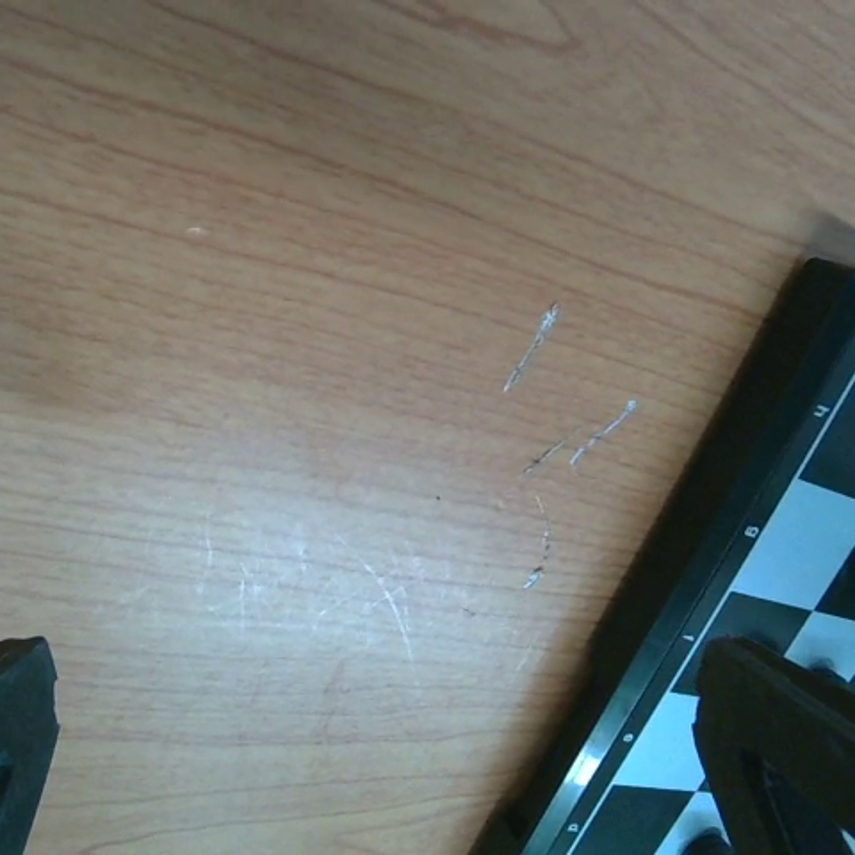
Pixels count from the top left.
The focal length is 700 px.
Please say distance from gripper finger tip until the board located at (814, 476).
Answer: The fingertips are 12.7 centimetres from the board located at (814, 476).
